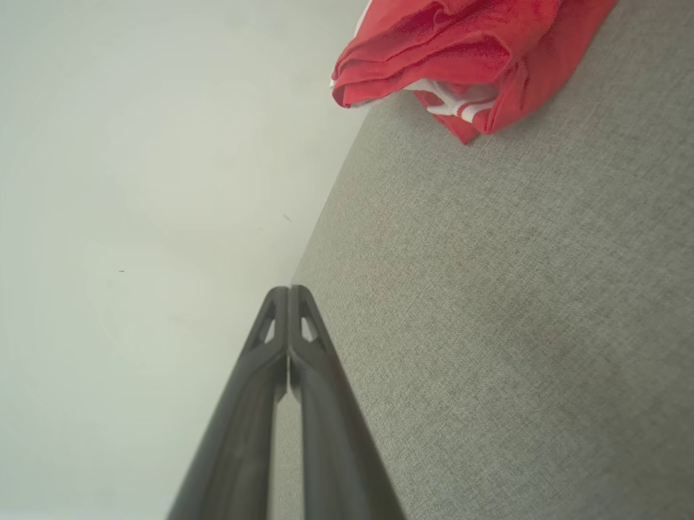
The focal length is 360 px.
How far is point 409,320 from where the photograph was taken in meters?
0.230

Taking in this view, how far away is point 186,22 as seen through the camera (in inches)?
18.21

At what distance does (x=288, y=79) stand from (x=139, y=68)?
8.15 inches

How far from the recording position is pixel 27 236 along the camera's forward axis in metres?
0.516

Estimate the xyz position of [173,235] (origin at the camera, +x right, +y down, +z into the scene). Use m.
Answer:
(-0.295, -0.043, 0.574)

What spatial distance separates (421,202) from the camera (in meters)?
0.265

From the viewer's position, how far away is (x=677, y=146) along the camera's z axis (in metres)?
0.138

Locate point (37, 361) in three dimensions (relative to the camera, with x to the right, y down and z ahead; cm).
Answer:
(-57.7, 18.7, 56.9)

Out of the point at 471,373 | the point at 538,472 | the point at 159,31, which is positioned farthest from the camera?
the point at 159,31

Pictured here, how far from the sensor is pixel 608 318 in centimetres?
13.8

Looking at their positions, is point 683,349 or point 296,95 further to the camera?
point 296,95

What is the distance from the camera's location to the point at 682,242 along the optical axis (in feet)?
0.419

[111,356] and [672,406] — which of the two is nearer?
[672,406]

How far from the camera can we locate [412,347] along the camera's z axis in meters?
0.219

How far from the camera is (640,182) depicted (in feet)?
0.476

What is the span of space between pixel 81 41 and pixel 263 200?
323mm

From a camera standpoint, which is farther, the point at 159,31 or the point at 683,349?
the point at 159,31

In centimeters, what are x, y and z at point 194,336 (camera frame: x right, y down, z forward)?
(-30.4, 15.3, 66.6)

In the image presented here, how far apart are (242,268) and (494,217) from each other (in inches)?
19.94

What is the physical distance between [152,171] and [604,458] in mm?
598

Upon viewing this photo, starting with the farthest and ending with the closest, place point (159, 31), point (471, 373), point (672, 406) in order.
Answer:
1. point (159, 31)
2. point (471, 373)
3. point (672, 406)

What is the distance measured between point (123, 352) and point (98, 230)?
0.261 metres

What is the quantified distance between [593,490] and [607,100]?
0.156 m
